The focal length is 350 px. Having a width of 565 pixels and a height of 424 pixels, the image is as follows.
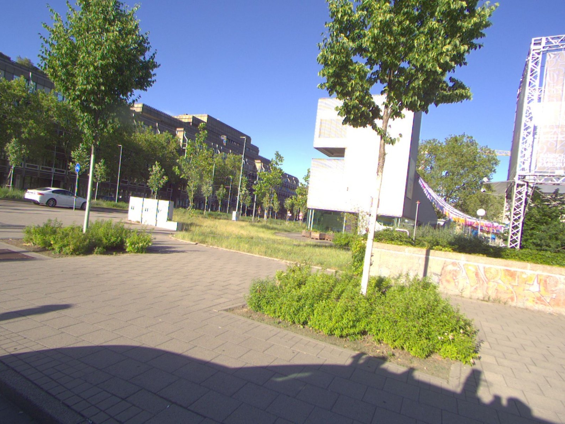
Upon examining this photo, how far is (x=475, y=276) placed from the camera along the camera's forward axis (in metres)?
7.88

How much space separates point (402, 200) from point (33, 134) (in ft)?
164

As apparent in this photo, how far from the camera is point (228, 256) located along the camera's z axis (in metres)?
9.84

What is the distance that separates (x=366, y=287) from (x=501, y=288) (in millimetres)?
4257

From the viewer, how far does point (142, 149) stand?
68.7 metres

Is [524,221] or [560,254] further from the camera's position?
[524,221]

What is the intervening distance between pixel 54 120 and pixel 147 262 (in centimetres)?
5625

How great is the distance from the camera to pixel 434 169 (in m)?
80.6

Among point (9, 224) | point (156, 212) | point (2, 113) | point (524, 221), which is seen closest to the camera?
point (9, 224)

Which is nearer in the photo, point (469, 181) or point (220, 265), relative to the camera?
point (220, 265)

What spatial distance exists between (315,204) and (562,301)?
2873 centimetres

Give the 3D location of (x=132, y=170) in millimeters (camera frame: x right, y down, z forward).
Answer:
(-32897, -8708, 75958)

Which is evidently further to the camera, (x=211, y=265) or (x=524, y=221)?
(x=524, y=221)

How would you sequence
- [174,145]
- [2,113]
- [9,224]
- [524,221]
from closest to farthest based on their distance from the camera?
1. [9,224]
2. [524,221]
3. [2,113]
4. [174,145]

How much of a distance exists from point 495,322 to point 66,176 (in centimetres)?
7625

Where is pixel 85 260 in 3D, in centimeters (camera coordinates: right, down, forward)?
(-407, 96, 709)

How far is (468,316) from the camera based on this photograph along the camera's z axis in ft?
19.9

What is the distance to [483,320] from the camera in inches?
235

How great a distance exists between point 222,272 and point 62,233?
3745 millimetres

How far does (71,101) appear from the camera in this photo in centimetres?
828

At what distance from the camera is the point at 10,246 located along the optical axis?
7.59m

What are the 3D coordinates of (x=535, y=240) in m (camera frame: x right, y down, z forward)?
(10.06, 1.09, 14.10)

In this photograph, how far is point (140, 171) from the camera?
69.2 m
